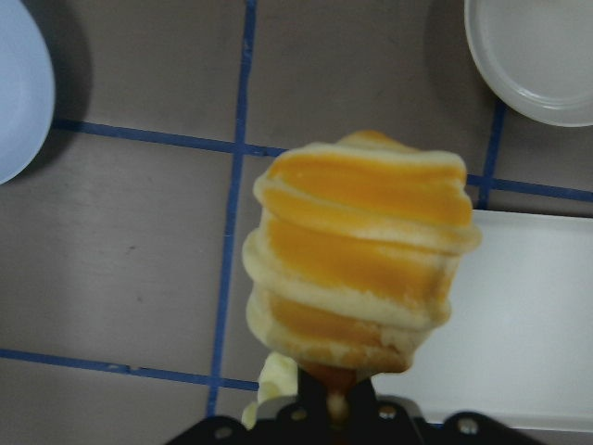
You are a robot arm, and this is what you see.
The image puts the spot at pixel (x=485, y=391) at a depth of 44.0 centimetres.
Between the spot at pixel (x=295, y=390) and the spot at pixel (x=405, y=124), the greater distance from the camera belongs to the spot at pixel (x=405, y=124).
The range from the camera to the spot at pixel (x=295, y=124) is 40.3 centimetres.
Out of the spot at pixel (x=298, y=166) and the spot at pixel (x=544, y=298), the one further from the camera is the spot at pixel (x=544, y=298).
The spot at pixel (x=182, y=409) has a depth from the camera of 45.1 centimetres.
